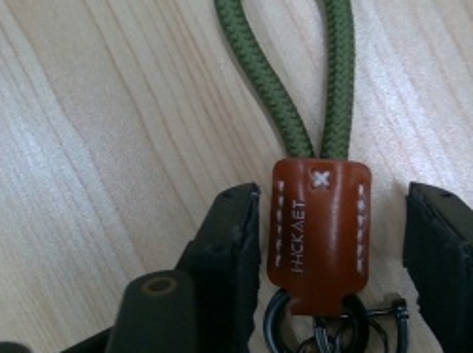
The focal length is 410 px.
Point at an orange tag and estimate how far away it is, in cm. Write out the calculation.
Location: (322, 187)
Edge pixels: (316, 314), (321, 159)
Size in pixels = sqrt((321 - 316)^2 + (314 - 159)^2) = 155 px
Real size: about 3.8 cm
Distance from the camera = focal length * real size / size in pixels = 410 * 3.8 / 155 = 10.1 cm
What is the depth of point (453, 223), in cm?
7.6
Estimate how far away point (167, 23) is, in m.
0.11
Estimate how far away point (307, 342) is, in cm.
10.8
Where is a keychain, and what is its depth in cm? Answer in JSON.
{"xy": [316, 267], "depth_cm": 10.0}
